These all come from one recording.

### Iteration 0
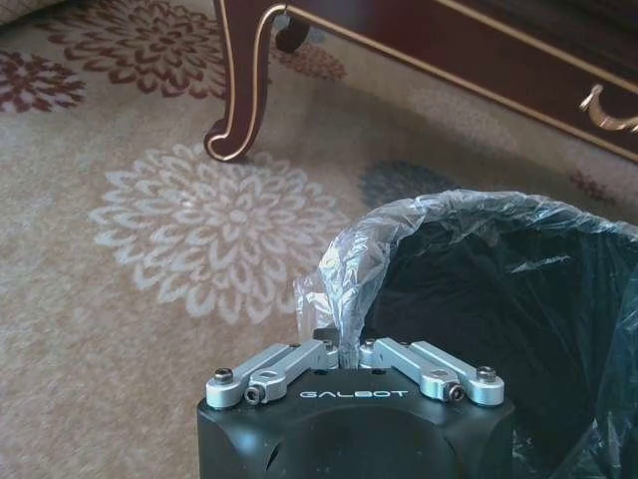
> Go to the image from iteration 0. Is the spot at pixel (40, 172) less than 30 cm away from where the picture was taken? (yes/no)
no
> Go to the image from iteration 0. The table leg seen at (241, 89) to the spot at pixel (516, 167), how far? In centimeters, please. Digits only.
100.0

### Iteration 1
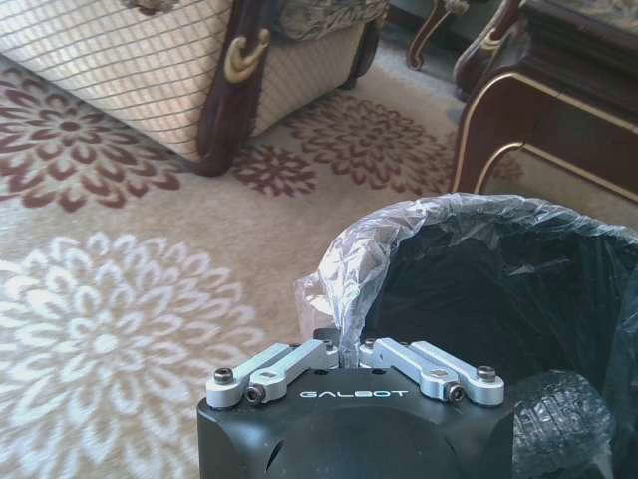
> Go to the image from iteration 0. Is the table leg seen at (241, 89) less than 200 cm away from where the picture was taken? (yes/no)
yes
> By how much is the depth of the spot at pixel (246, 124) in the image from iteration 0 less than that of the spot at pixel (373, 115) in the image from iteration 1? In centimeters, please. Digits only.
63.6
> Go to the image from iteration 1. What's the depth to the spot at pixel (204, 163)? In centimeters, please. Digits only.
83.0
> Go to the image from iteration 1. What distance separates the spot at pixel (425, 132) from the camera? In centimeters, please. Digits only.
140.3
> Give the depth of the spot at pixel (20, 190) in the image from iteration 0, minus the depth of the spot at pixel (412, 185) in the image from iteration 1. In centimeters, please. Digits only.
-51.9
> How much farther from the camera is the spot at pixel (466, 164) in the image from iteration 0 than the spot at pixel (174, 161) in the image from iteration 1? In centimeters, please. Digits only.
31.3
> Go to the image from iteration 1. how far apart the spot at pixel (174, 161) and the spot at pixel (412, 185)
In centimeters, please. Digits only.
62.9
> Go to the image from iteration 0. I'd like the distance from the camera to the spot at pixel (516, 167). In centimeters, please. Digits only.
130.0
